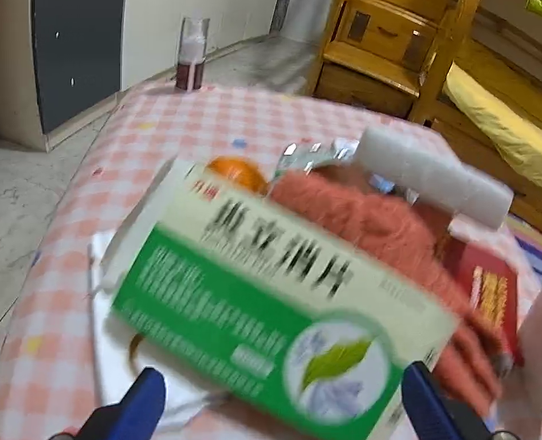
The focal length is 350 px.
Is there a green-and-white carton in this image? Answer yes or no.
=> Yes.
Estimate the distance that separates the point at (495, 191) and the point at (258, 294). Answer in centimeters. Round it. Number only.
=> 16
